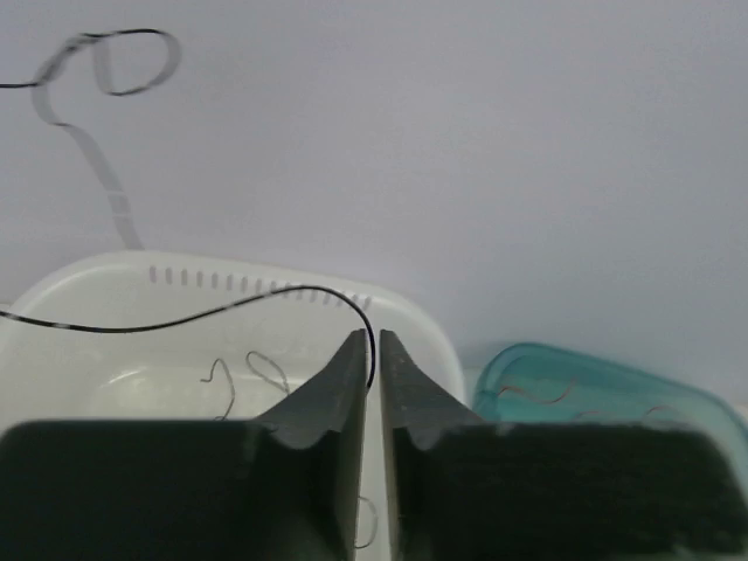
**Question:** Quick one: fingertip distance to the white plastic basket near (59, 374)? Tell me briefly.
**Answer:** 33 cm away.

